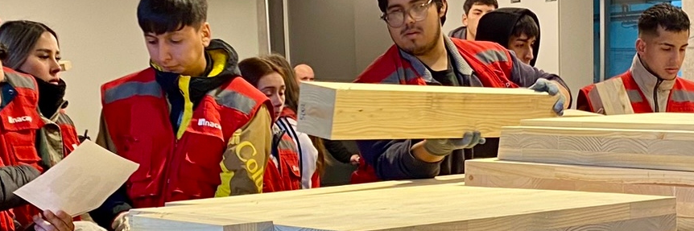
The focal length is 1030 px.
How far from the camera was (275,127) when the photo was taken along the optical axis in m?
3.88

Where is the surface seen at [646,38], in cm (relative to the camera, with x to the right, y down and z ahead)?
(126, -32, 435)

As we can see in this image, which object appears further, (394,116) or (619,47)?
(619,47)

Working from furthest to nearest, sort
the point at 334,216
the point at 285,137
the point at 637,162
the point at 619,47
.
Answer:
the point at 619,47 > the point at 285,137 > the point at 637,162 > the point at 334,216

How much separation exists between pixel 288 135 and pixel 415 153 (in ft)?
4.18

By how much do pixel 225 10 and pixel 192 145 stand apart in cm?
784

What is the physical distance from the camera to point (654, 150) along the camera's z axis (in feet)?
7.34

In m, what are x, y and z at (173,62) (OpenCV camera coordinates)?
(-0.48, -0.15, 2.86)

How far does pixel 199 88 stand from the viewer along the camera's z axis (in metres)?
2.86

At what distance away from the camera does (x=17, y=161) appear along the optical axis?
9.37ft

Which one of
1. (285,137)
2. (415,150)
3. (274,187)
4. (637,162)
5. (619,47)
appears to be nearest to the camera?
(637,162)

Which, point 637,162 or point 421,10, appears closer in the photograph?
point 637,162

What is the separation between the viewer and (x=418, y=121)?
2459mm

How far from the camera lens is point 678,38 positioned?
4.30 metres

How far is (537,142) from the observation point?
2.46 metres

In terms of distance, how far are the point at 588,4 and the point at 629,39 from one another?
1.63 ft

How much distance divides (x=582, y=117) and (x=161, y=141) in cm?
112

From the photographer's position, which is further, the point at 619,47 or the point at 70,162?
the point at 619,47

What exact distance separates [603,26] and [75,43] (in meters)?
4.66

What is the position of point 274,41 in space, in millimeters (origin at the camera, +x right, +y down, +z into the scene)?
(-772, -785, 10907)

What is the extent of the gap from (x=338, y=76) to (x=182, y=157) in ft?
24.4

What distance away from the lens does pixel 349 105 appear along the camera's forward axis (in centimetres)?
227

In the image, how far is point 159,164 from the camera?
9.23ft
